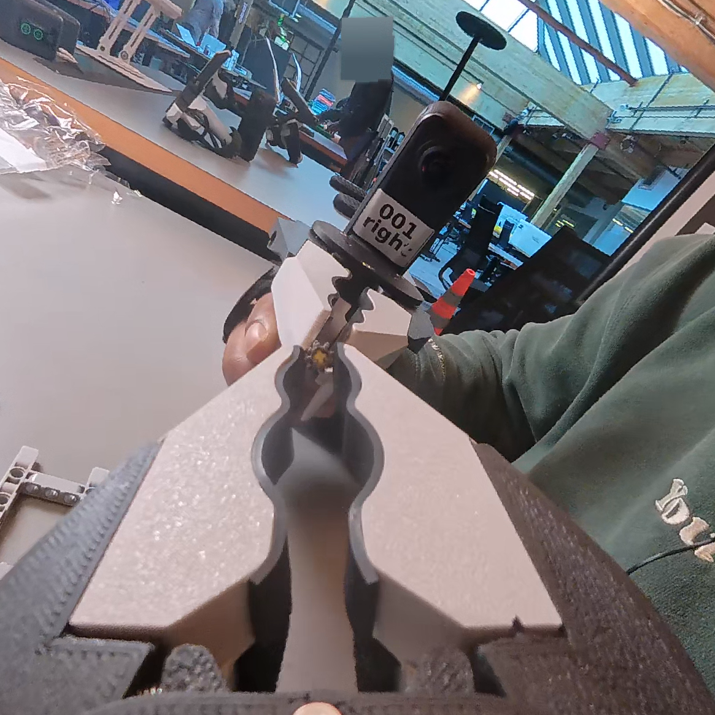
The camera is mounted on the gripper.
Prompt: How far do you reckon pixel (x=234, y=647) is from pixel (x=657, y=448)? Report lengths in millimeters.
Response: 267 mm.

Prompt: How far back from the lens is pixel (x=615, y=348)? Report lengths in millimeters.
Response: 353 mm.

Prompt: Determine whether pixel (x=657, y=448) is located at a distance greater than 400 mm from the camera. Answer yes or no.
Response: No.

